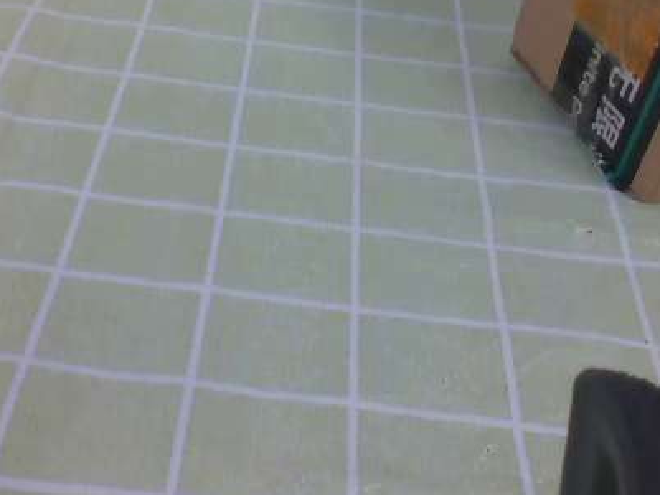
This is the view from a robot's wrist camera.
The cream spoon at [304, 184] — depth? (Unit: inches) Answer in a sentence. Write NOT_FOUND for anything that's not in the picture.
NOT_FOUND
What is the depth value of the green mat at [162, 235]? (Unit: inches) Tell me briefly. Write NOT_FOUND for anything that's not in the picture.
13.2 inches, roughly.
